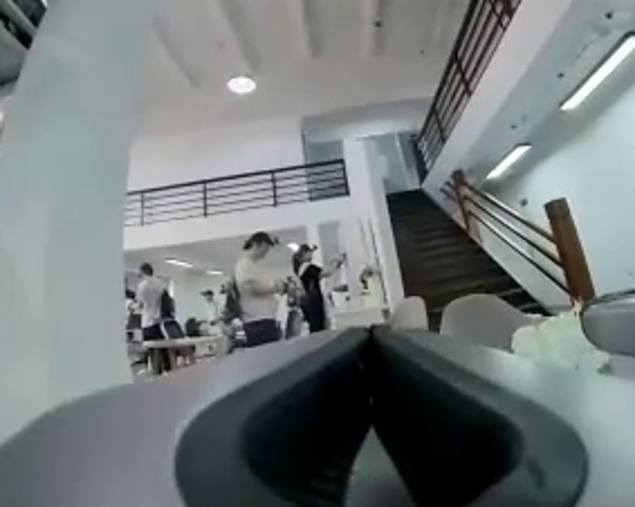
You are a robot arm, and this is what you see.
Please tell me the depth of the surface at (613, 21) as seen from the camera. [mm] 1768 millimeters
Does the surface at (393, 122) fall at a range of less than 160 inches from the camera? no
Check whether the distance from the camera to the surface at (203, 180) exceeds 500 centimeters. yes
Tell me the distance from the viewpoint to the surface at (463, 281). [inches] 142.6 inches
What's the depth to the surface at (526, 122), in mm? 3544 millimeters
